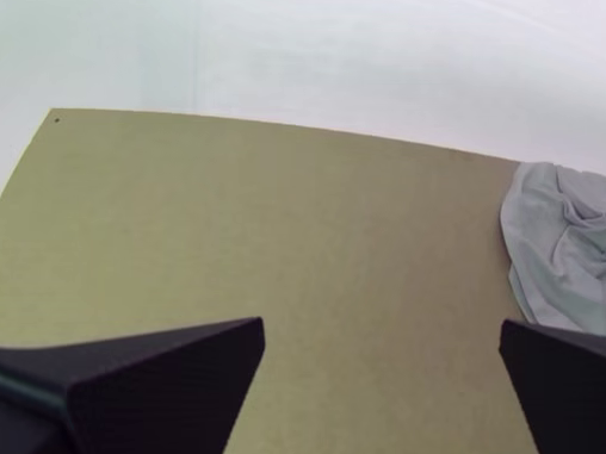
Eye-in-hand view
distance the surface at (271,403) to the t-shirt near (568,267) (m) = 0.384
estimated 3D distance, the surface at (75,125) to the surface at (531,408) (m) = 0.568
distance from the surface at (370,4) to the surface at (513,292) (m) = 0.376
distance camera to the t-shirt near (568,267) (m) = 0.433
viewer distance to the surface at (271,403) (m) = 0.319
